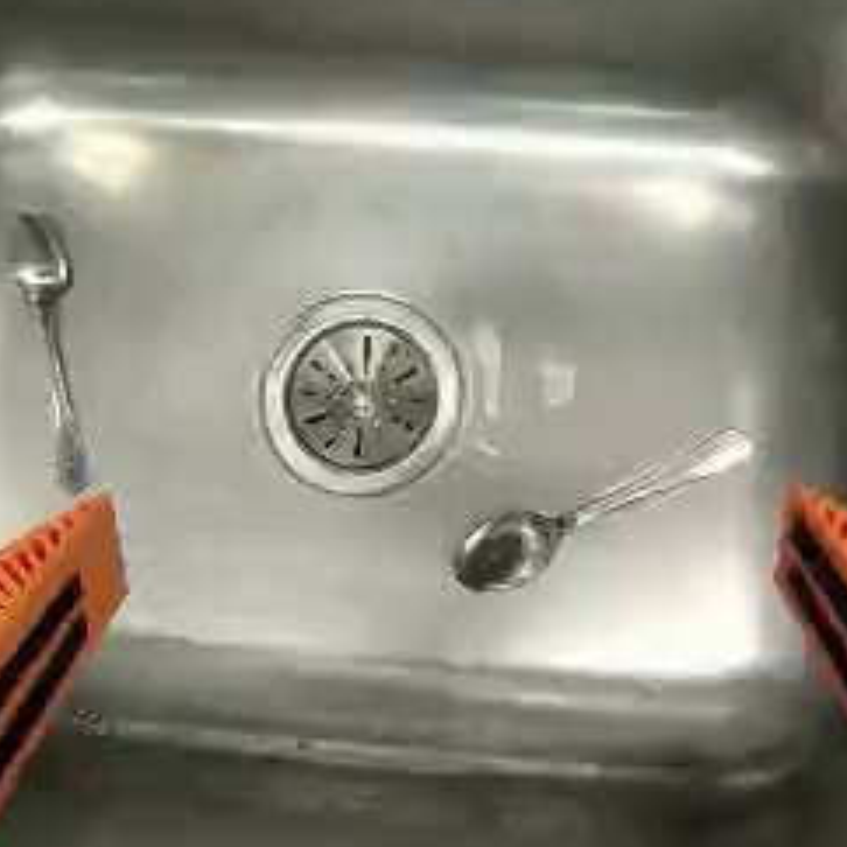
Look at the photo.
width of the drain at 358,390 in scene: 0.109 meters
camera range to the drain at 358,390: 0.466 meters
